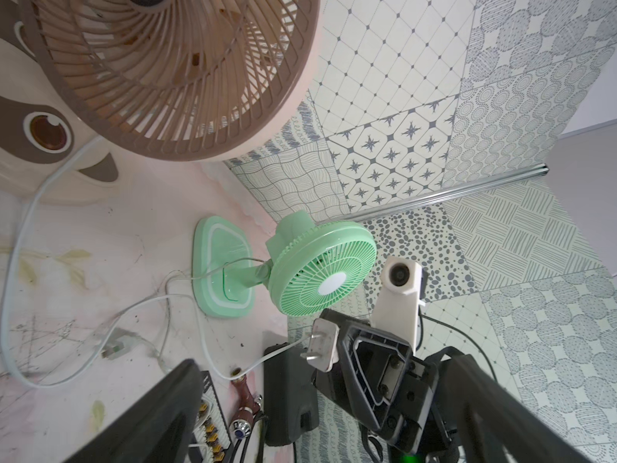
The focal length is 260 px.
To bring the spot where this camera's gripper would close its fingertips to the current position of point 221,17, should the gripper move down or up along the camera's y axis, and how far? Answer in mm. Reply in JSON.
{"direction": "up", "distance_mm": 193}

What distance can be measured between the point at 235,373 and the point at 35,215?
39.3cm

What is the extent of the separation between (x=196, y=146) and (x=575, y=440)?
3.118 feet

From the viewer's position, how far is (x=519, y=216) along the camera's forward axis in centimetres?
81.0

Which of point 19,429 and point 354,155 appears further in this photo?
point 354,155

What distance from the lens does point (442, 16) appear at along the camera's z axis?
1.495 ft

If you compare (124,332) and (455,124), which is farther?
(455,124)

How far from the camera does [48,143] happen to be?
28.4 cm

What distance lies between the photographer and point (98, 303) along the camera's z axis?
1.069ft

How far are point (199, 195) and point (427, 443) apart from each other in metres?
0.531

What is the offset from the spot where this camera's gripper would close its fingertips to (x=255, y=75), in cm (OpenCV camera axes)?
(-4.6, -15.9, 10.1)

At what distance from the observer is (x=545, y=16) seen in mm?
462

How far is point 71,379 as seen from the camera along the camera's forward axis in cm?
28.7

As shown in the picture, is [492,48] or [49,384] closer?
[49,384]

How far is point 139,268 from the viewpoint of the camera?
388mm

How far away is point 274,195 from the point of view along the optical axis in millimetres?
861

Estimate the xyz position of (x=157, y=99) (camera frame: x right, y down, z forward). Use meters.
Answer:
(-0.117, -0.097, 0.209)

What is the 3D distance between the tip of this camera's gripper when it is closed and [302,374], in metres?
0.687

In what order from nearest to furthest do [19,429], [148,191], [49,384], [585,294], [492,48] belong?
[19,429], [49,384], [148,191], [492,48], [585,294]

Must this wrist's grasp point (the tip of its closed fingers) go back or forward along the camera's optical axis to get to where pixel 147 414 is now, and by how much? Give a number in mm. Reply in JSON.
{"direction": "back", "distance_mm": 23}

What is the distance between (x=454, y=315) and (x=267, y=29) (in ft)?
2.716

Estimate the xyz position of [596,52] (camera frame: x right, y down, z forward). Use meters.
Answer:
(0.640, -0.372, 0.526)

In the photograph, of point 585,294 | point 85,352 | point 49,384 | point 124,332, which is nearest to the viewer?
point 49,384

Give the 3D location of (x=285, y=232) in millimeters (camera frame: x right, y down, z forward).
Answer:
(-46, 0, 534)

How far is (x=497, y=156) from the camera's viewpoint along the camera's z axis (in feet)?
2.585

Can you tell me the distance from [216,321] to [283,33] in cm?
47.3

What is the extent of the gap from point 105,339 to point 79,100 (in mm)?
247
